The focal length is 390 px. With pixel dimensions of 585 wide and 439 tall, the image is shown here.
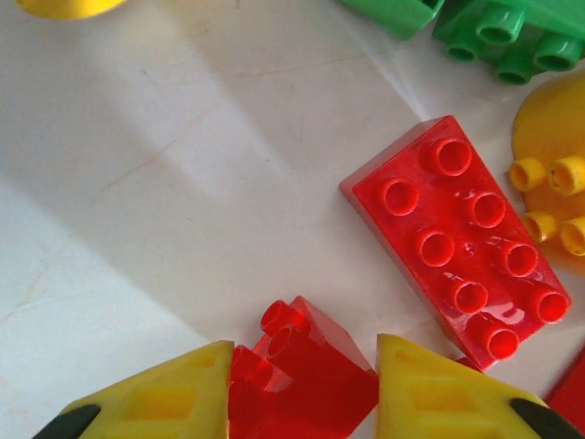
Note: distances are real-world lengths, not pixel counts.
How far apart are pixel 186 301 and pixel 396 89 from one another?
88mm

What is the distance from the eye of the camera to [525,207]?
0.117 metres

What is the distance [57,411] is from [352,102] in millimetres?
129

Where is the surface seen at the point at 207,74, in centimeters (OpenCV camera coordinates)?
(-2.4, -4.1, 10.8)

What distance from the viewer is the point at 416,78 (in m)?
0.111

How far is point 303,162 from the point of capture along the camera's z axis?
11.3cm

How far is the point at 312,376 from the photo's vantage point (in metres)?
0.081

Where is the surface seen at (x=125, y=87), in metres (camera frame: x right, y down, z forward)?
(-0.046, -0.037, 0.107)

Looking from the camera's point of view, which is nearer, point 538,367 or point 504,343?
point 504,343

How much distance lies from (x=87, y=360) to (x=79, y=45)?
9.1cm

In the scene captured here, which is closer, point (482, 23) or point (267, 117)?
point (482, 23)

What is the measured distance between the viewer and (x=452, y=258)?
0.319ft

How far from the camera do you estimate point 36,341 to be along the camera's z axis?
0.377 ft

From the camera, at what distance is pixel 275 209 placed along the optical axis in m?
0.114

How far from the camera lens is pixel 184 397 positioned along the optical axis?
0.071 metres

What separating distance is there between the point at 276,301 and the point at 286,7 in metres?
0.084

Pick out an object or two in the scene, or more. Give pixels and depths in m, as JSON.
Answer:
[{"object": "small red brick", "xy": [296, 370], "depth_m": 0.081}]

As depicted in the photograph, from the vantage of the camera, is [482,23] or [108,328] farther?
[108,328]
